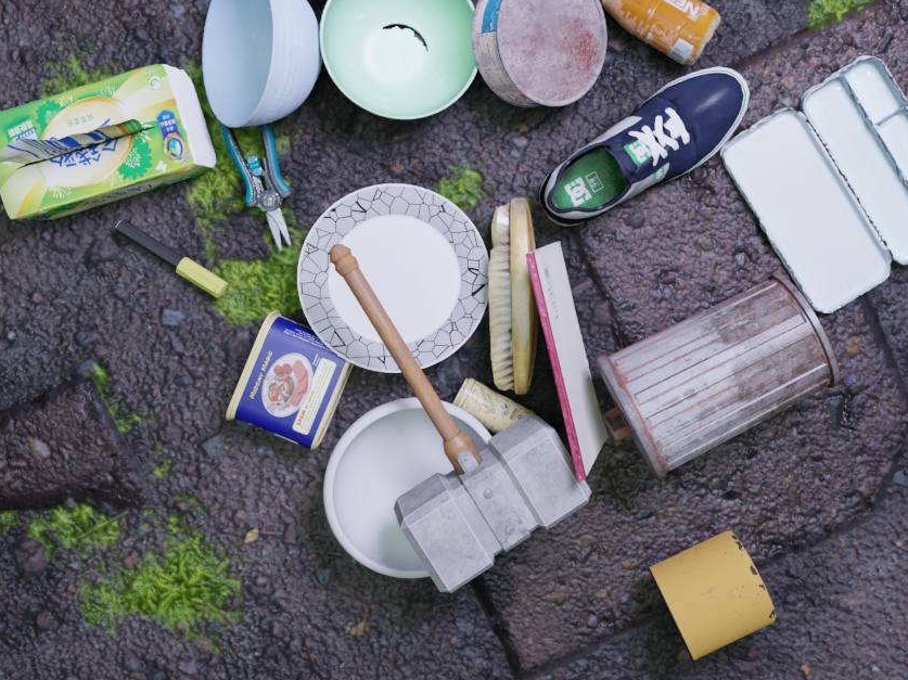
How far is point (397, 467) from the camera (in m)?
0.954
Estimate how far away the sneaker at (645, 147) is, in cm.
96.7
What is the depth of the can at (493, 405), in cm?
100.3
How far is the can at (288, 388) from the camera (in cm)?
99.4
